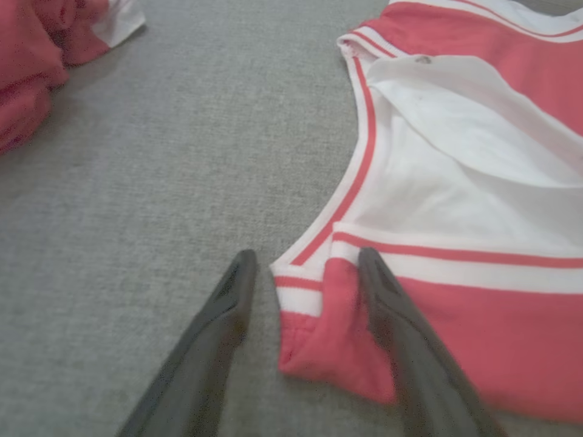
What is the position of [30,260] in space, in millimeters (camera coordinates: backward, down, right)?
(-99, 14, -86)

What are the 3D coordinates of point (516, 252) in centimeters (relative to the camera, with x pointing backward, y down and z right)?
(-9.9, 1.2, 8.0)

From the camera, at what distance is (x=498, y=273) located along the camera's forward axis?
0.096 m

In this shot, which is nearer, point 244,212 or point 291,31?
point 244,212

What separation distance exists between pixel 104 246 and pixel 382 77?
13.3 centimetres

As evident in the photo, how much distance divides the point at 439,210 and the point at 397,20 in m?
0.142

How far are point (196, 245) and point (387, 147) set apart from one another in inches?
3.36

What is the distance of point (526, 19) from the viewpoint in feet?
0.669

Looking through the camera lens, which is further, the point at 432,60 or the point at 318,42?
the point at 318,42

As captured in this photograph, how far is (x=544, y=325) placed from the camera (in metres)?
0.088

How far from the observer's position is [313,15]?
19.3 cm

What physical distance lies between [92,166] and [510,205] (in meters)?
0.162

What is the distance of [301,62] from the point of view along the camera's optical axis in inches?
6.35

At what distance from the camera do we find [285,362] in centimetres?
8.5

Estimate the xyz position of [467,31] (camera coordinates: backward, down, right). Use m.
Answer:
(-0.172, -0.112, 0.105)

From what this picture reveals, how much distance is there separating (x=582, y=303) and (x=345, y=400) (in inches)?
3.40

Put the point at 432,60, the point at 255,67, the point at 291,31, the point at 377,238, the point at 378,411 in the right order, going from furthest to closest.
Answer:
the point at 291,31 > the point at 255,67 > the point at 432,60 > the point at 377,238 > the point at 378,411

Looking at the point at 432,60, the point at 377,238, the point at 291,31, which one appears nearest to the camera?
the point at 377,238

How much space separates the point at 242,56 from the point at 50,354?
0.154m

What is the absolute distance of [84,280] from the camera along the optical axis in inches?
3.80

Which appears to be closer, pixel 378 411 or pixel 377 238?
pixel 378 411

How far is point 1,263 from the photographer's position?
9.8cm

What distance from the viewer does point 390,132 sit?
0.128 metres
